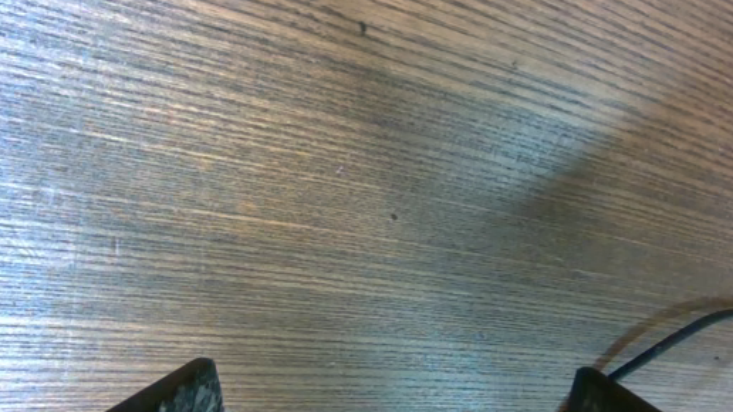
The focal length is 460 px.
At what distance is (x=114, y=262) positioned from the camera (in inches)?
4.77

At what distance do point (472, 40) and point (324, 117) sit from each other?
0.150ft

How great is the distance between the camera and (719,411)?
8.10 inches

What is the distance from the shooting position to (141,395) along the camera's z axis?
0.08 m

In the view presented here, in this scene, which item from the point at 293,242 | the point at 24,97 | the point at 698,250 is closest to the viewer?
the point at 24,97

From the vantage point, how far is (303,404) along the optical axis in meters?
0.15

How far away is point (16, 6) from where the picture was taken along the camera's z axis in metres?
0.10

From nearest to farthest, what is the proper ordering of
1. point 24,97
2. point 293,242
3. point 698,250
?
point 24,97, point 293,242, point 698,250

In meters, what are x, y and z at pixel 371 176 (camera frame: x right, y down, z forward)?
(0.002, -0.008, 0.131)

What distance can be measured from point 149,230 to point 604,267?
148 millimetres

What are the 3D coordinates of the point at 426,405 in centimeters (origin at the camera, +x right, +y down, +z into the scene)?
(2.2, 7.1, 16.0)

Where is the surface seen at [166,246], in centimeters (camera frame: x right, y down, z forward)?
(-5.1, 1.1, 12.3)

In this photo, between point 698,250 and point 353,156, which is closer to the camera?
point 353,156

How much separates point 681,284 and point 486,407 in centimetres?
9.2

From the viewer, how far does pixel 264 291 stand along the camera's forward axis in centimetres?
13.3

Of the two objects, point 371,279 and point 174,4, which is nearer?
point 174,4

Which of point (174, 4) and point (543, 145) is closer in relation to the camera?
point (174, 4)

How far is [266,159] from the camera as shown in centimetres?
12.3

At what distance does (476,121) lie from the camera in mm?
133

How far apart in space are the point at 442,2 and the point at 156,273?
10.3 cm

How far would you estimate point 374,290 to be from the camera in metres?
0.14

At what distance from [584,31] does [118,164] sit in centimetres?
13.1

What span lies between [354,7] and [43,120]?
0.08m
